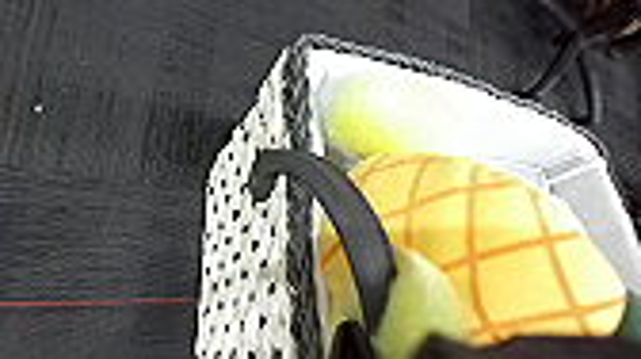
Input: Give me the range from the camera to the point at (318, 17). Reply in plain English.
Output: That's 0.80 m.
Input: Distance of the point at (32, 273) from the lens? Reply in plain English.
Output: The depth is 0.49 m.
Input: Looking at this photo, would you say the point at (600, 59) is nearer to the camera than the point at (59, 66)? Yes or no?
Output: no
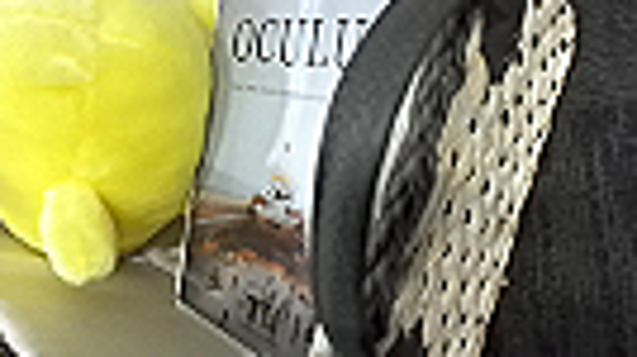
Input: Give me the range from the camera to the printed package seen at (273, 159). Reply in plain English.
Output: That's 0.25 m.
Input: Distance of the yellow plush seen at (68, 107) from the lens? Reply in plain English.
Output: The depth is 0.23 m.
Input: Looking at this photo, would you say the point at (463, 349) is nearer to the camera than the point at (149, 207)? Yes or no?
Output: yes
